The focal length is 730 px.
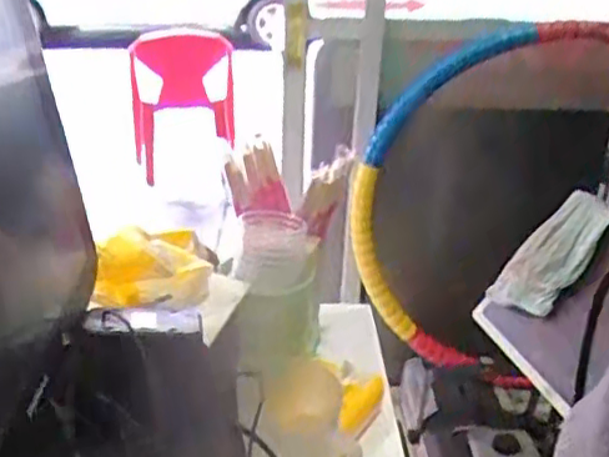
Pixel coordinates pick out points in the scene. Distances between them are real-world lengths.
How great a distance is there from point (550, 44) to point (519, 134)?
196 mm

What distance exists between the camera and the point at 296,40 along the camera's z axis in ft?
5.113

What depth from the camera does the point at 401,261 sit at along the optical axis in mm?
1714

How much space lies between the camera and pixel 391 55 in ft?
5.106

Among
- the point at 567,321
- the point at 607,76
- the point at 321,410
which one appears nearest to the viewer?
the point at 321,410

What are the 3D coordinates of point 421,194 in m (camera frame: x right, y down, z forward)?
(0.257, -0.076, 1.626)

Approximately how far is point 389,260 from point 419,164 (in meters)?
0.241

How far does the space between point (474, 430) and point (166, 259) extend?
1.204m

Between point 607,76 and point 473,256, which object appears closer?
point 607,76

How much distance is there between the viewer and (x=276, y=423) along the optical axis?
2.119 feet

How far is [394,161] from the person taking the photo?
1.592 meters

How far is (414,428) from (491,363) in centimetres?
23.9

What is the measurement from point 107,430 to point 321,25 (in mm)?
1282

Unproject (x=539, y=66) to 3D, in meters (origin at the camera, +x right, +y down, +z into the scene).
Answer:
(0.487, -0.335, 1.534)

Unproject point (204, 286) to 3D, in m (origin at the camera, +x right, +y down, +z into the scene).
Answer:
(-0.087, 0.051, 0.634)

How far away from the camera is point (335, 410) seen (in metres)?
0.684

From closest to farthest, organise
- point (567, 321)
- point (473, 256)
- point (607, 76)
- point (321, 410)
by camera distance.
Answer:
1. point (321, 410)
2. point (567, 321)
3. point (607, 76)
4. point (473, 256)

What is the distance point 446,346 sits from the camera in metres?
1.767

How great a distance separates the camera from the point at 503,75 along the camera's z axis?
5.046 ft

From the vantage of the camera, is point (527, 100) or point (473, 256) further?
point (473, 256)

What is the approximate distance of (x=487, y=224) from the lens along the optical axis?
1.638 metres

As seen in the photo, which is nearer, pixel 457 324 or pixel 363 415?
pixel 363 415

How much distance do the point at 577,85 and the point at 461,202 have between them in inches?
13.25
